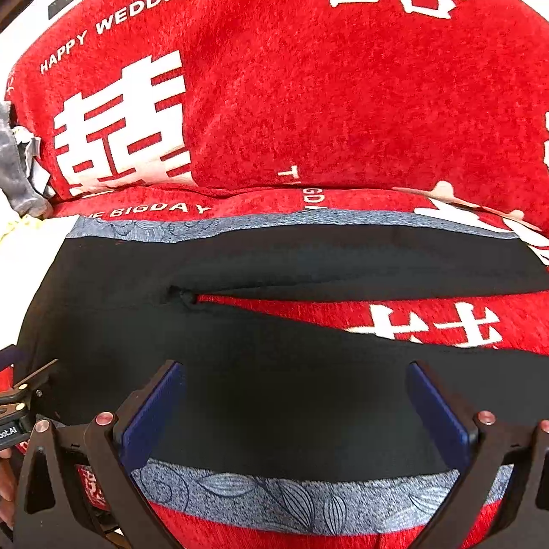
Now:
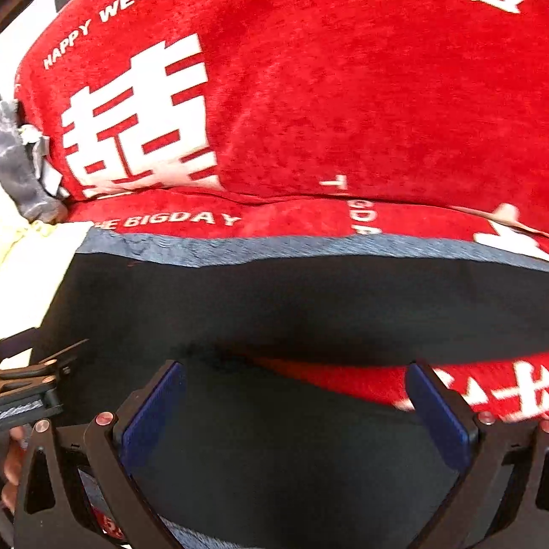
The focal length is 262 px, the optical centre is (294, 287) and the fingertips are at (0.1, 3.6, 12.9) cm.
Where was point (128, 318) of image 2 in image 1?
[113, 289]
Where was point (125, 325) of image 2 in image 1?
[111, 295]
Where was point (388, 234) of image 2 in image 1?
[334, 209]
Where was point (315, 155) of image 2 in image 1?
[272, 149]
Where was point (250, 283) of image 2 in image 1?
[219, 249]
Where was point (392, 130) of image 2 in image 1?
[335, 126]
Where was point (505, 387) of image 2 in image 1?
[447, 321]
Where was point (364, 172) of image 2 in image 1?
[313, 162]
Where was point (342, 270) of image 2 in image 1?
[295, 237]
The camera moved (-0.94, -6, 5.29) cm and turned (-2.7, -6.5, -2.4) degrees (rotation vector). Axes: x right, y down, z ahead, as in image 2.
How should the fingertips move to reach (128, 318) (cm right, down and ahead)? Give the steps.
Same point in image 1: (113, 289)
Lens distortion: too large to triangulate
Estimated depth ≈ 23.7 cm
Right of the camera ≈ -17.7 cm
Down from the camera ≈ 3.4 cm
Offset = (right, down, depth) - fingertips = (-17.7, 3.4, 23.7) - (0.1, 3.6, 12.9) = (-17.8, -0.2, 10.8) cm
Would closing now pinch that exact spot? no
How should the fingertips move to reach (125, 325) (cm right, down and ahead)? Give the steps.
Same point in image 1: (111, 295)
Lens distortion: too large to triangulate
Estimated depth ≈ 23.1 cm
Right of the camera ≈ -17.7 cm
Down from the camera ≈ 4.1 cm
Offset = (right, down, depth) - fingertips = (-17.7, 4.1, 23.1) - (0.1, 3.6, 12.9) = (-17.8, 0.5, 10.2) cm
Would closing now pinch that exact spot? no
